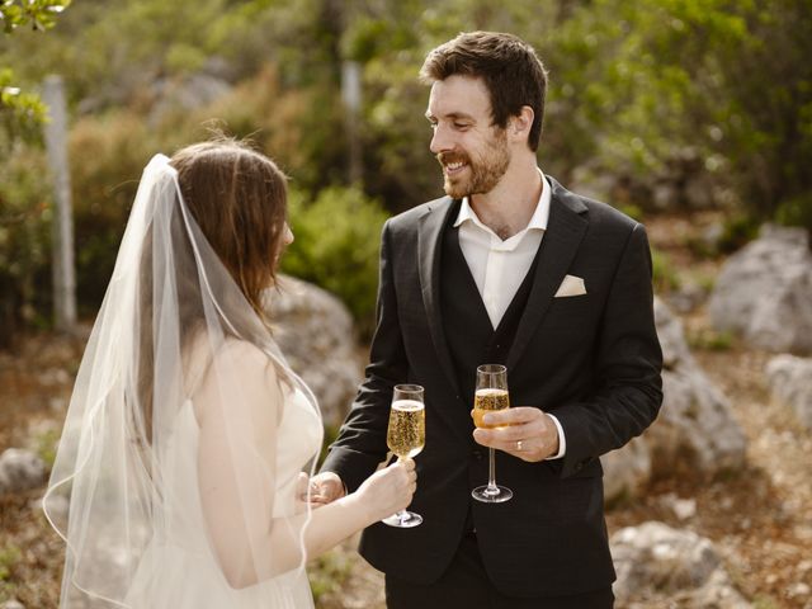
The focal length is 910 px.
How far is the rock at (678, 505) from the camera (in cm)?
573.0
